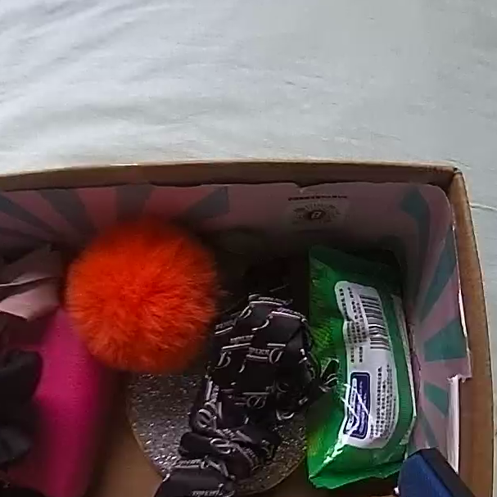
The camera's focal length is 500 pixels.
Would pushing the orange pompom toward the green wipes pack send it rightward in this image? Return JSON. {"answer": "yes"}
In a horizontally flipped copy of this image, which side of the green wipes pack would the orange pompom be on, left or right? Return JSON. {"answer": "right"}
